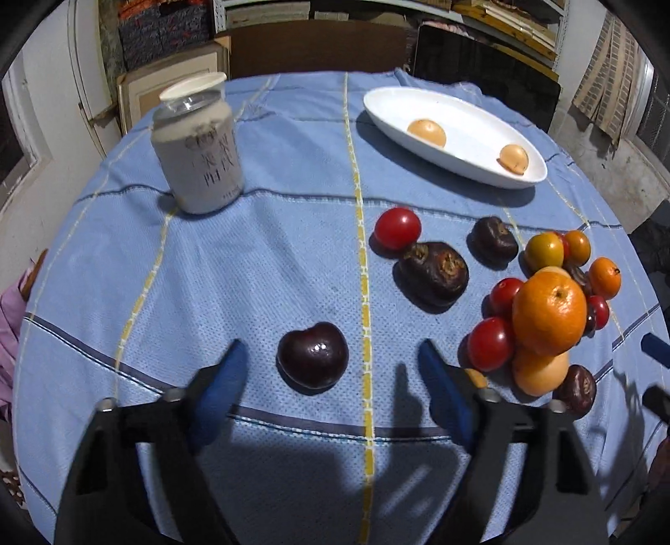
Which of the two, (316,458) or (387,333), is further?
(387,333)

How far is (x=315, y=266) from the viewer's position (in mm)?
167

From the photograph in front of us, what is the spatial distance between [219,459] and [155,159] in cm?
30.7

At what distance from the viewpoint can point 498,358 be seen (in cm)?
11.5

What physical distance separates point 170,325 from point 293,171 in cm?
16.5

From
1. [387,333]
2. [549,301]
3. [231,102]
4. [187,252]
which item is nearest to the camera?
[549,301]

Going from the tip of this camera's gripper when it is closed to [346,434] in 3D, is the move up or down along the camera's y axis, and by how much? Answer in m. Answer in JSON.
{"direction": "down", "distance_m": 0.045}

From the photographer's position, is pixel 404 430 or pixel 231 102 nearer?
pixel 404 430

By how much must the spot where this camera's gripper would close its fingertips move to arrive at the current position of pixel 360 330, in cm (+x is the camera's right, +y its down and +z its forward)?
(1.7, -0.4, 1.4)

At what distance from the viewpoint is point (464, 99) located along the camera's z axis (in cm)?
40.8

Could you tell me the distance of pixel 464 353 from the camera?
0.452 feet

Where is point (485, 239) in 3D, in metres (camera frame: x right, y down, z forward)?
(0.114, -0.027, 0.164)

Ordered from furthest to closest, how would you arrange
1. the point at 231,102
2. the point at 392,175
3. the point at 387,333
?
the point at 231,102, the point at 392,175, the point at 387,333

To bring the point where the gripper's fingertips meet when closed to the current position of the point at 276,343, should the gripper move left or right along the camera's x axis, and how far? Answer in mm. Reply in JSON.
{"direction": "left", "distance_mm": 30}

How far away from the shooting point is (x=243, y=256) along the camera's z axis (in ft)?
0.552

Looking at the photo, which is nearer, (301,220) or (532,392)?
(532,392)

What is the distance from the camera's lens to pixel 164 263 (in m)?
0.162

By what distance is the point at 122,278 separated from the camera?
0.496 ft

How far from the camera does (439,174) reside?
23.5 cm

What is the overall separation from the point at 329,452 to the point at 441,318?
0.103 meters

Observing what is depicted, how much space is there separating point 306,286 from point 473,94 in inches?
23.81

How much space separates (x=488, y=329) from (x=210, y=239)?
0.636 feet

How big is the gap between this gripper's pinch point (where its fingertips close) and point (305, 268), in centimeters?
5.5

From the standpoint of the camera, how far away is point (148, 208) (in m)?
0.188

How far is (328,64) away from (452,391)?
1330 millimetres

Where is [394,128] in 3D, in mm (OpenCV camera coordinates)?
(62, -144, 216)

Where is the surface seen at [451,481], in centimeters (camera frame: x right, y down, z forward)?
(6.5, 11.1, 9.5)
